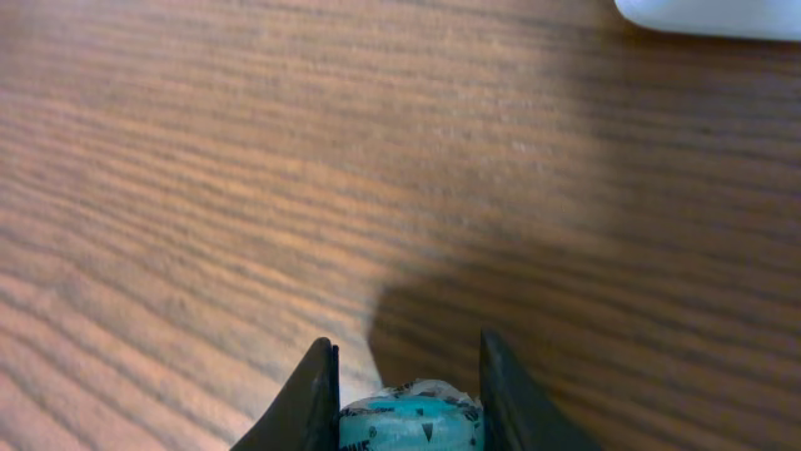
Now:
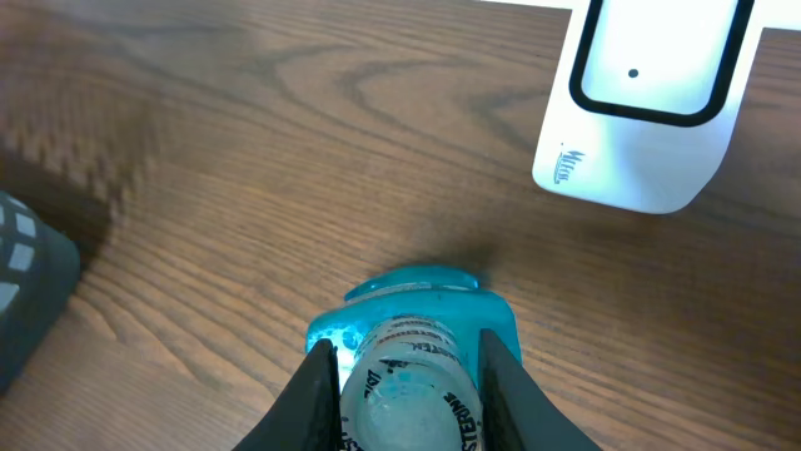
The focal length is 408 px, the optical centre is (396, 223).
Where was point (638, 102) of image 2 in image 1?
out of view
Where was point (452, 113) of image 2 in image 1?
out of view
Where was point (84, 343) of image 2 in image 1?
out of view
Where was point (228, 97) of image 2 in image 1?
out of view
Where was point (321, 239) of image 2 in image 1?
[172, 185]
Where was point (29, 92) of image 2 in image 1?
out of view
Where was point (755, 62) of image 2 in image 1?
out of view
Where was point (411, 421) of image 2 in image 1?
out of view
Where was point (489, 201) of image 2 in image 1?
[509, 66]
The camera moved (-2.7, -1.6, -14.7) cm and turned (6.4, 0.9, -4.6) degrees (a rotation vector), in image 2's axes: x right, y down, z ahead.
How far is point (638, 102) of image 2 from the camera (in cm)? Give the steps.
In image 1: out of view, so can't triangulate
Estimated depth ≈ 20.6 cm
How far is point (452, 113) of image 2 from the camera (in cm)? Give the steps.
In image 1: out of view, so can't triangulate
Estimated depth ≈ 30.6 cm
